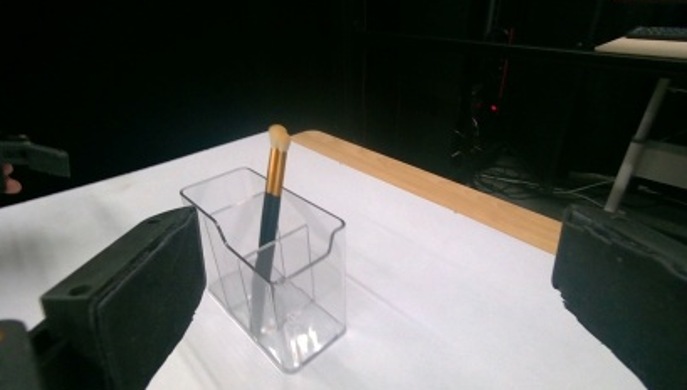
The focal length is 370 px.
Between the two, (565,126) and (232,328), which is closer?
(232,328)

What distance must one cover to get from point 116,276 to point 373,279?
0.960ft

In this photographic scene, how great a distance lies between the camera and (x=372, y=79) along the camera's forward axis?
1.55 meters

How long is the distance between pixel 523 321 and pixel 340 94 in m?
1.36

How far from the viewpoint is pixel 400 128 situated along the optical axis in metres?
1.75

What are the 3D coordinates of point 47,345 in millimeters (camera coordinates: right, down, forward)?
(-45, 23, 55)

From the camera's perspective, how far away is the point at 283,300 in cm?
22.3

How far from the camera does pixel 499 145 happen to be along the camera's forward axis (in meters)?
2.07

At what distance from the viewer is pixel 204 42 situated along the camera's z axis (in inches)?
46.43

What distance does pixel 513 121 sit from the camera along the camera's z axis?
1972 millimetres

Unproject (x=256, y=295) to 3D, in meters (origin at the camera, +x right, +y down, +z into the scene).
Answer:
(-0.057, 0.065, 0.237)

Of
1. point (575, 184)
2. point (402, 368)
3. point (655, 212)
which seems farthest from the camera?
point (575, 184)

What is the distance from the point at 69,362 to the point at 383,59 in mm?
1607

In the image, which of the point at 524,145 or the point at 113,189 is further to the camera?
the point at 524,145

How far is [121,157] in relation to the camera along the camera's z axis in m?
1.14

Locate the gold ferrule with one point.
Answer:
(276, 170)

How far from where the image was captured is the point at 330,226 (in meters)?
0.25

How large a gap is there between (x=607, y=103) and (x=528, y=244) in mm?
1725
